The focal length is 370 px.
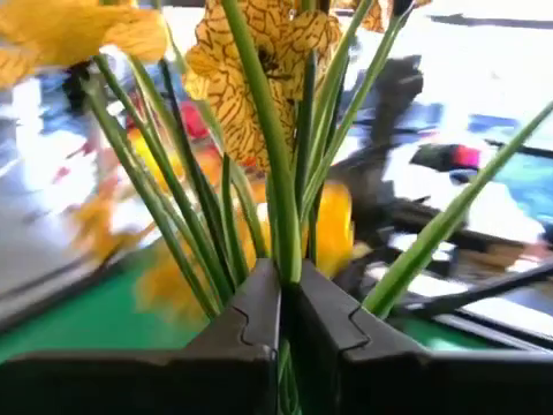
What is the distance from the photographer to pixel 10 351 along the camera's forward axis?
456 mm

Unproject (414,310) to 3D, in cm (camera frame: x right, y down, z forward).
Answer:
(23.6, 17.8, 65.6)

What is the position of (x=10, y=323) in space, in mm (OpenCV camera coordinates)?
(-367, 160, 484)

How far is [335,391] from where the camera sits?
0.062m

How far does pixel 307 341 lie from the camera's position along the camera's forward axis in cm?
8.1

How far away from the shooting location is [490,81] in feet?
9.406

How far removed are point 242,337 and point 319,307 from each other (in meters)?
0.019

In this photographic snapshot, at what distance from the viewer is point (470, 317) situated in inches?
26.20

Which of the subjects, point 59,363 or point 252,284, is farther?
point 252,284

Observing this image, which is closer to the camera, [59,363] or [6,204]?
[59,363]

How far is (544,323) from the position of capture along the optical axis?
2.255ft

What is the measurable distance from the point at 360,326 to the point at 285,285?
26mm

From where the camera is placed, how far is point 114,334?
0.517 metres

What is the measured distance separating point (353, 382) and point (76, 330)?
0.568 meters

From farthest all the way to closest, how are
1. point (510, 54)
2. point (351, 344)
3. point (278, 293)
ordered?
point (510, 54) → point (278, 293) → point (351, 344)

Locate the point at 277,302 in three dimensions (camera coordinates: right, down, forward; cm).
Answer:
(0.0, 2.0, 7.8)

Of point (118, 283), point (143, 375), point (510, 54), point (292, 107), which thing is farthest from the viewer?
point (510, 54)

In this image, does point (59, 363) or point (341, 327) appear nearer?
point (59, 363)

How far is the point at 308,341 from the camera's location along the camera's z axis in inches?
3.14

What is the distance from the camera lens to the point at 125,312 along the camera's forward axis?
22.35 inches

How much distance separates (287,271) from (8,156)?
14.520ft

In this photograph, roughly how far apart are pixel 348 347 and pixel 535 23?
3474 millimetres

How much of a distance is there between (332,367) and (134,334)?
53.2 centimetres
